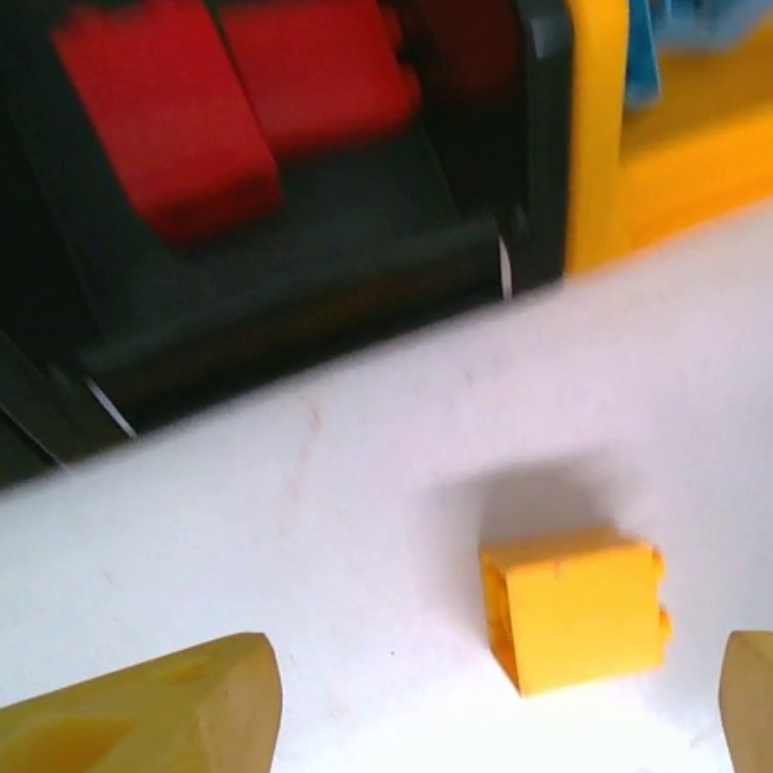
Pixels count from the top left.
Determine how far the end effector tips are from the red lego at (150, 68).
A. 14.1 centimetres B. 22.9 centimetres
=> A. 14.1 centimetres
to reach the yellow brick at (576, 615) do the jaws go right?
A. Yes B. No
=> A. Yes
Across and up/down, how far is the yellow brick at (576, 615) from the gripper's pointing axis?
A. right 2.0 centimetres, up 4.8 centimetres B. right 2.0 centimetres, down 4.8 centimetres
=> B. right 2.0 centimetres, down 4.8 centimetres
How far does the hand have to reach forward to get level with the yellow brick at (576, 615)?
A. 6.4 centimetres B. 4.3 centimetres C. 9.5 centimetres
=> A. 6.4 centimetres
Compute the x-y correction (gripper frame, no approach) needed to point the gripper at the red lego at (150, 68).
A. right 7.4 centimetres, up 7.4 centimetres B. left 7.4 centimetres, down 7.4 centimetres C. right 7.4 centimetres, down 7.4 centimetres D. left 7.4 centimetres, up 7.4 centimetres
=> D. left 7.4 centimetres, up 7.4 centimetres
